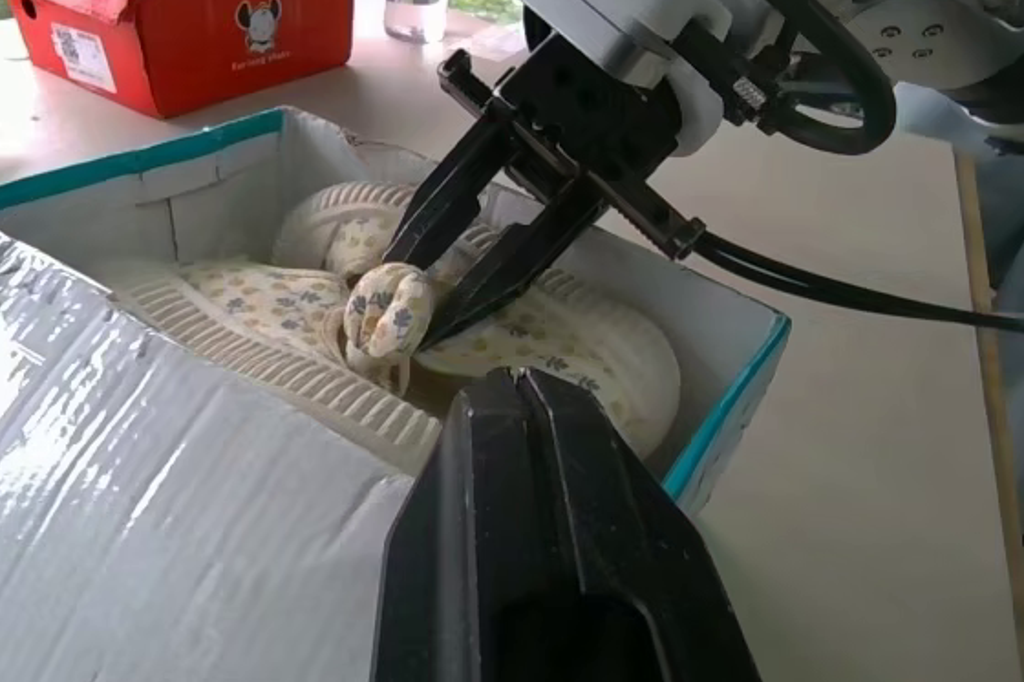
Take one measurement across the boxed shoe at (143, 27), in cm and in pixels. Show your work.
Actual span ≈ 23.7 cm
Edge pixels: (19, 24), (349, 32)
Apparent span = √((349 − 19)² + (32 − 24)²) = 330 px
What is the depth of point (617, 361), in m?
0.216
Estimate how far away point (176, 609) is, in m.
0.131
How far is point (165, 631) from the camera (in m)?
0.130
